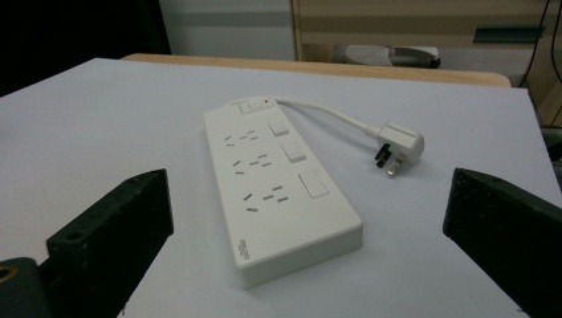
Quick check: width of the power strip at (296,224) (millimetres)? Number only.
83
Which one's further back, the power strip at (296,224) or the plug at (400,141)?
plug
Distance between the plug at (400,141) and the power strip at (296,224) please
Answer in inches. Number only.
4.6
